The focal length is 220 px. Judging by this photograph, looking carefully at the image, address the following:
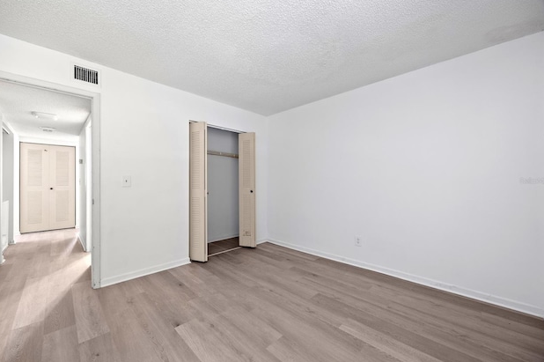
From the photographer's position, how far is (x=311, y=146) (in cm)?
378

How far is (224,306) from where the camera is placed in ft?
6.93

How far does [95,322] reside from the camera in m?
1.86

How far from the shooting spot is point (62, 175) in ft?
18.6

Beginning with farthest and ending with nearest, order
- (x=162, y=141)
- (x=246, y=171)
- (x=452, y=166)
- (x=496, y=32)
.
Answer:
(x=246, y=171), (x=162, y=141), (x=452, y=166), (x=496, y=32)

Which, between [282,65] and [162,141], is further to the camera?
[162,141]

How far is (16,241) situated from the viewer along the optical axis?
14.2ft

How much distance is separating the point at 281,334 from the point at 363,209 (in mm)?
2008

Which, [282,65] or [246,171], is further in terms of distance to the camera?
[246,171]

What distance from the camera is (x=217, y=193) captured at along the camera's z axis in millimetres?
4569

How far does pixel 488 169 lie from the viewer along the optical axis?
88.3 inches

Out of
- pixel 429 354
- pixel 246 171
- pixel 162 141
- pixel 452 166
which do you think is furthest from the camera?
pixel 246 171

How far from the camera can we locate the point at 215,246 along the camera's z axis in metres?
4.12

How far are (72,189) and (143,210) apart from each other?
15.4 ft

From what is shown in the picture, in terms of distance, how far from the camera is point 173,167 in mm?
3139

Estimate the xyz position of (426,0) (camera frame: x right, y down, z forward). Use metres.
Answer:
(1.14, -1.33, 1.66)

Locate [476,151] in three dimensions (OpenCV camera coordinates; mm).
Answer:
(2092, -297, 2307)

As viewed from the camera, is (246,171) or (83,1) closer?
(83,1)

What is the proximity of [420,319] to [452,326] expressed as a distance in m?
0.22

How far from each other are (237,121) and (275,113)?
0.82 m

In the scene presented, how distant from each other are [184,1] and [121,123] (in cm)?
170

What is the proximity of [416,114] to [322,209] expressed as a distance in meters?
1.80

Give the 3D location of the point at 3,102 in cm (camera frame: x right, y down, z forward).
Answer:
(-387, -113, 317)
